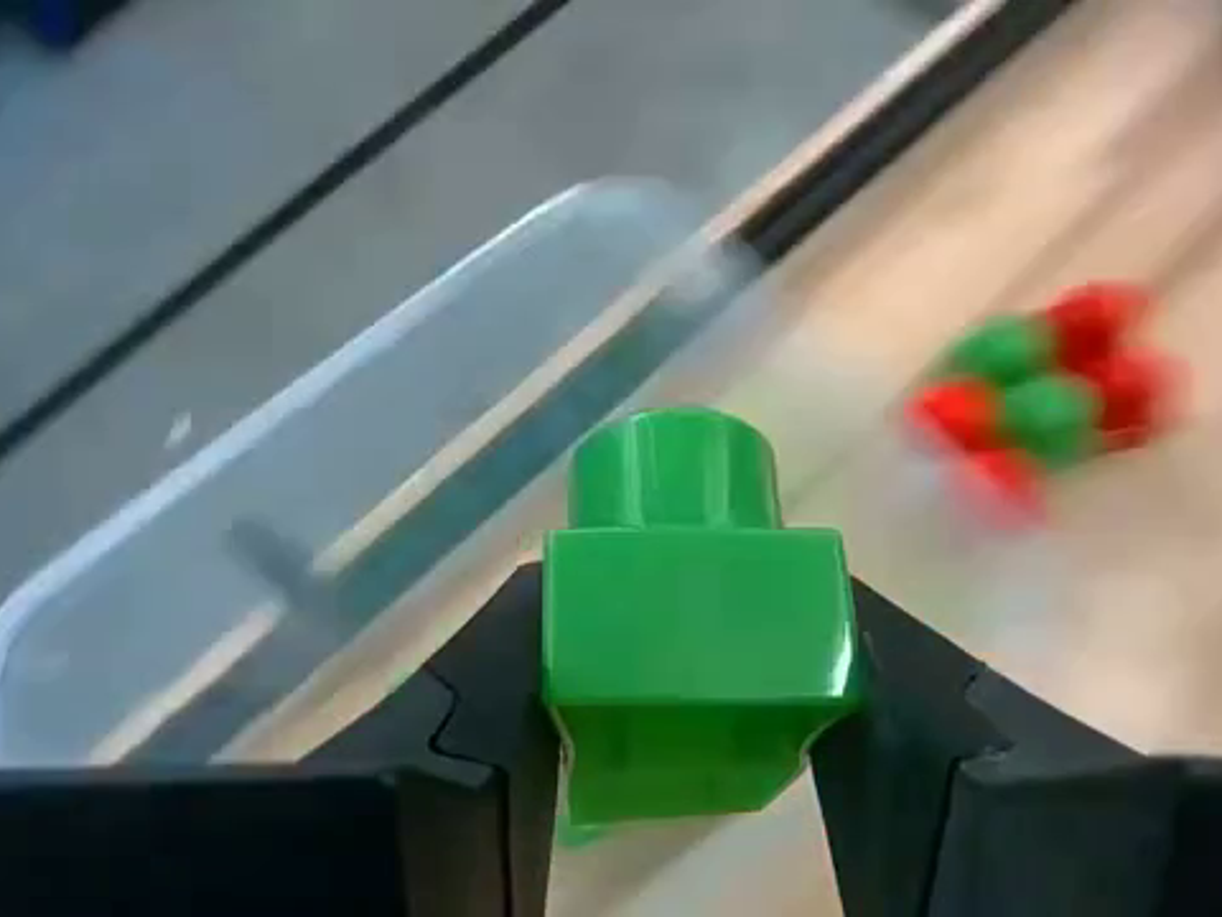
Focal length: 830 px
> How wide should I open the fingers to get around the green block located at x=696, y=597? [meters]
0.031 m
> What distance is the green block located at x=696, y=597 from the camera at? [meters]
0.083 m
